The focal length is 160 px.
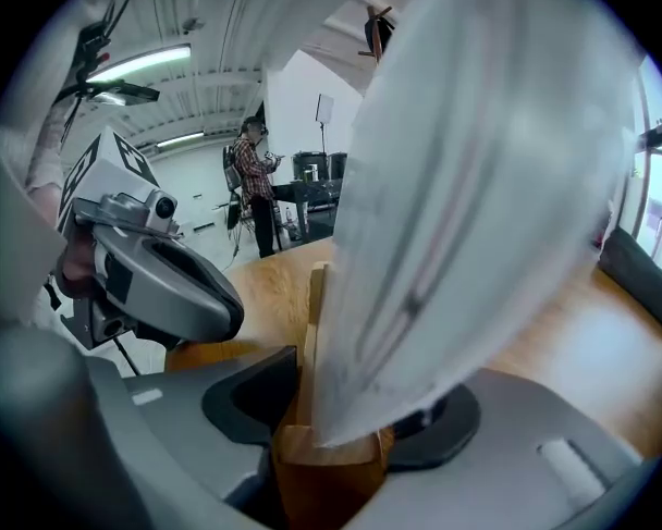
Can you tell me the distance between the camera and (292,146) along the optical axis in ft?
7.20

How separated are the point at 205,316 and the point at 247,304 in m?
0.12

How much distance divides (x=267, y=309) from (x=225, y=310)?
0.09 metres

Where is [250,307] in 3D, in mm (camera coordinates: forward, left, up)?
(177, 92, -49)

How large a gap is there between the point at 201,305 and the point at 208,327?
1.3 centimetres

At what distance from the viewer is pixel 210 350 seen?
0.13 m

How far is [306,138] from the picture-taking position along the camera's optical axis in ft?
7.52

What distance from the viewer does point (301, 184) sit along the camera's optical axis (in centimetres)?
112.0

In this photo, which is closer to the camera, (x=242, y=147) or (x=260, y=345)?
(x=260, y=345)

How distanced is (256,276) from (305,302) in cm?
9.7

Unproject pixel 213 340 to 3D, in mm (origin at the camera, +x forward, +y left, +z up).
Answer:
(78, 67, -43)

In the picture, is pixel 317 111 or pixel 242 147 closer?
pixel 242 147

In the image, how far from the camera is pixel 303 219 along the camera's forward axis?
1.30 m

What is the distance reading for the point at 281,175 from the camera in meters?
2.27

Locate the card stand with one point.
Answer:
(326, 472)

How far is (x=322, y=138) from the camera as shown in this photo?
242.2 cm

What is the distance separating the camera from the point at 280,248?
2.21 meters
